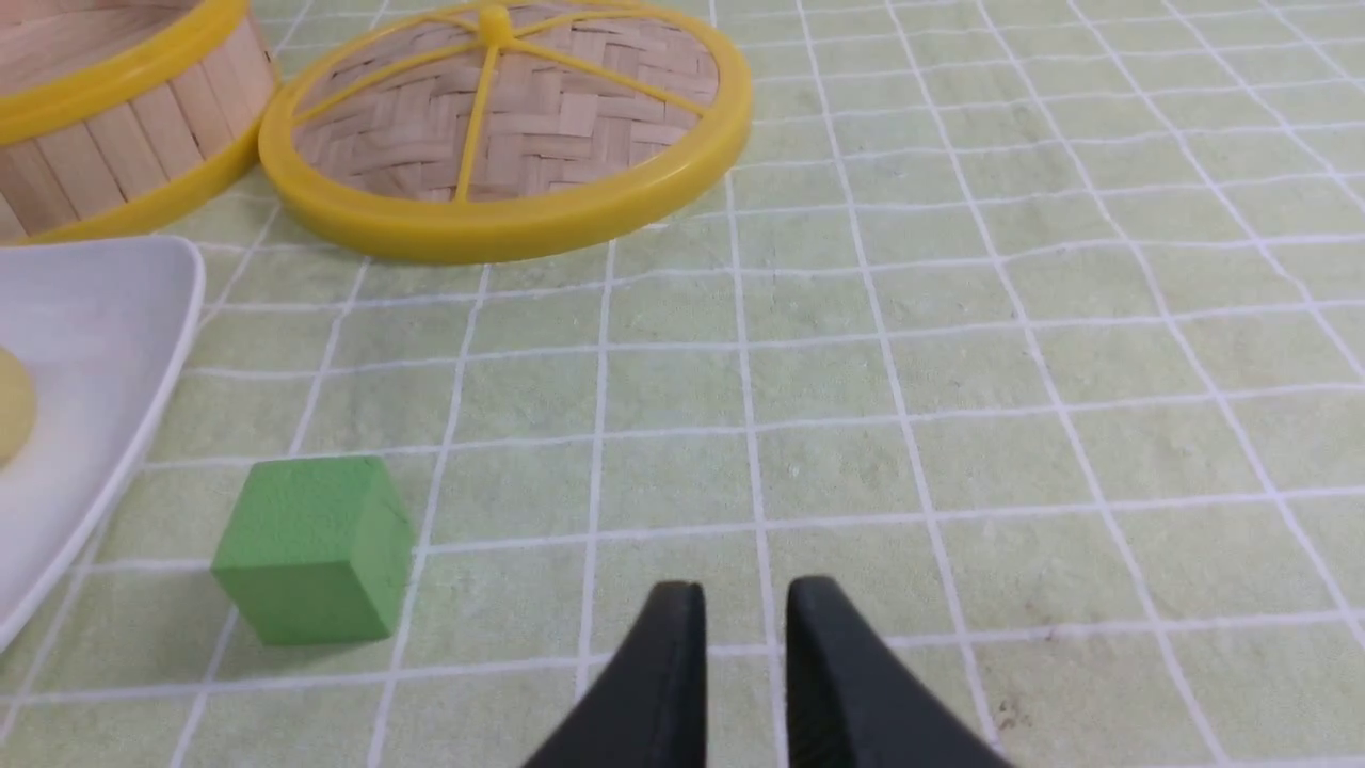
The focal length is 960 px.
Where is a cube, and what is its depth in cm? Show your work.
Location: (315, 547)
Opposite edges: (215, 556), (413, 545)
Size in the image = sqrt((413 - 215)^2 + (556 - 545)^2) = 198 px
Physical size: about 5.1 cm
Depth = focal length * physical size / size in the image = 960 * 5.1 / 198 = 24.7 cm
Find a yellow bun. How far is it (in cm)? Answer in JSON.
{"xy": [16, 385], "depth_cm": 30.1}
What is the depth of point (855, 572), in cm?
26.1
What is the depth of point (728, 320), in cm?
34.4
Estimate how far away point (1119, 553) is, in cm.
26.1
